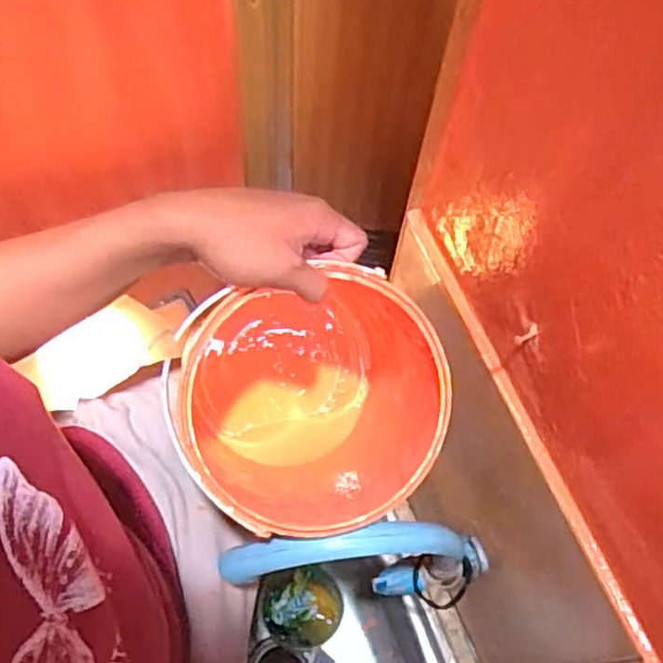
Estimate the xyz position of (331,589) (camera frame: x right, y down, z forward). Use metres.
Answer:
(0.001, 0.350, 0.907)

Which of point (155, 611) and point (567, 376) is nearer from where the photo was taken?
point (155, 611)

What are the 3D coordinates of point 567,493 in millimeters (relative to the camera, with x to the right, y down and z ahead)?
(173, 119, 501)

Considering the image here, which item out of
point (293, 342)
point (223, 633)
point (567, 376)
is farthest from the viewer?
point (293, 342)

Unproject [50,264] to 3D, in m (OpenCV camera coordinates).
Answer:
(-0.172, -0.040, 0.425)

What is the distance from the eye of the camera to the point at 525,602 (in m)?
0.804

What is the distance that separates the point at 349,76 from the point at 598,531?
3.226 ft

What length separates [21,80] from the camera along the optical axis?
1123 mm

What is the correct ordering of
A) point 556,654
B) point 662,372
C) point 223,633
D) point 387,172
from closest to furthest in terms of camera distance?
point 662,372 → point 223,633 → point 556,654 → point 387,172

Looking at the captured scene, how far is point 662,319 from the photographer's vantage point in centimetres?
35.7

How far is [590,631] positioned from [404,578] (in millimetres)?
265

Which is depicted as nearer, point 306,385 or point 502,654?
point 306,385

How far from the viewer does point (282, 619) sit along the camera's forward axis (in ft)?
2.975

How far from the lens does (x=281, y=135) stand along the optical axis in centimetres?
133.0

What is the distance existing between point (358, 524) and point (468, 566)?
9.52 inches

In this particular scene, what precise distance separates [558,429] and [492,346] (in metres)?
0.099

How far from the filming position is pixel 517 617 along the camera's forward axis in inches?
31.65

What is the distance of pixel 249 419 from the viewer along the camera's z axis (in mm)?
615

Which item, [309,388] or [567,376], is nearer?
[567,376]

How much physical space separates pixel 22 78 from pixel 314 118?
0.496 metres

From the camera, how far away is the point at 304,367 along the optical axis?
24.61 inches

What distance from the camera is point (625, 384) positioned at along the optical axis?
0.410 m

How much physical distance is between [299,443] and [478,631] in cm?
38.0
